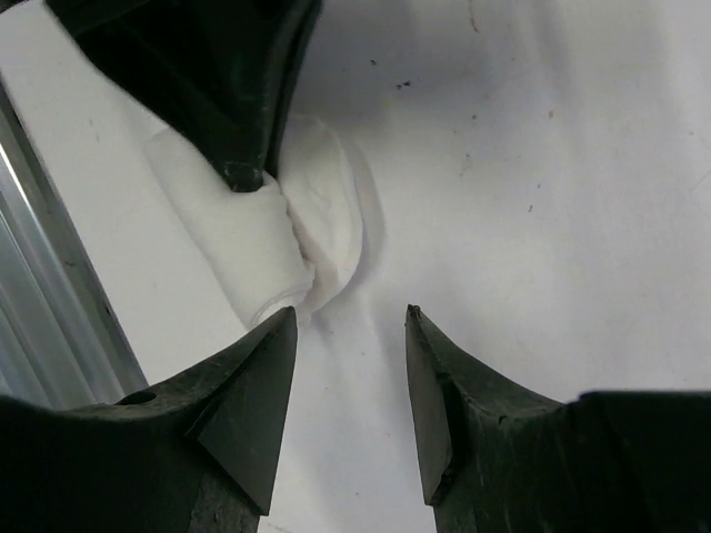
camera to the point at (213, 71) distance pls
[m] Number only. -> 0.136
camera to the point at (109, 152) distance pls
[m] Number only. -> 0.211
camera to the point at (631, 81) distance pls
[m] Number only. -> 0.175
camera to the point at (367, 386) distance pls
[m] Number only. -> 0.224
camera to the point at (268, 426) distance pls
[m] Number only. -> 0.110
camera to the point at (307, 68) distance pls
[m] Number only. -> 0.190
